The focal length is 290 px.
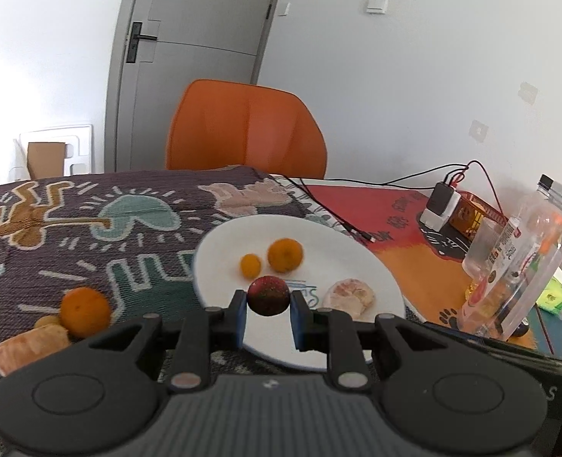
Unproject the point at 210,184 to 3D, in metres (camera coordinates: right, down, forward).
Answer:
(-0.114, -0.073, 0.452)

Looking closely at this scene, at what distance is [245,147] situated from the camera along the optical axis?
784 millimetres

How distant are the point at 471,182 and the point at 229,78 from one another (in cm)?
141.6

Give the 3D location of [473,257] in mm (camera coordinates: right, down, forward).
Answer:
(354, 53, 433)

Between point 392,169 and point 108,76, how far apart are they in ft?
4.721

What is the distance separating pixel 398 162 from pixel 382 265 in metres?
0.710

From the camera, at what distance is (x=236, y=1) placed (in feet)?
4.061

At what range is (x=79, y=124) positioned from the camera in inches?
46.75

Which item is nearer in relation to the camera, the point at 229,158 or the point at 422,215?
the point at 422,215

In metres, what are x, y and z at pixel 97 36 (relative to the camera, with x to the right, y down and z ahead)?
(-0.930, -0.996, 0.981)

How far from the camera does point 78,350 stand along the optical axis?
5.9cm

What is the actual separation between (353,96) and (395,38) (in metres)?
0.300

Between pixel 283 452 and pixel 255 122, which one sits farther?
pixel 255 122

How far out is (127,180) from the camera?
40.4 cm

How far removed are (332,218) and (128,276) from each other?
303 mm

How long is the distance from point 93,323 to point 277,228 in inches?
8.76

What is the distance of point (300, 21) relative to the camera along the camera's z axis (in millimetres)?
1196

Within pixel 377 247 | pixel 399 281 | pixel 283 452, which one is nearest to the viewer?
pixel 283 452

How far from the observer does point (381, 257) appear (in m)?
0.409

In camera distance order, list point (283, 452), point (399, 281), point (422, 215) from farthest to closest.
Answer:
point (422, 215)
point (399, 281)
point (283, 452)

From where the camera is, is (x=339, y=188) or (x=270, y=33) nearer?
(x=339, y=188)

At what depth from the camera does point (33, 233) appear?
0.783ft

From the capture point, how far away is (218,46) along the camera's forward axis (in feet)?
4.469
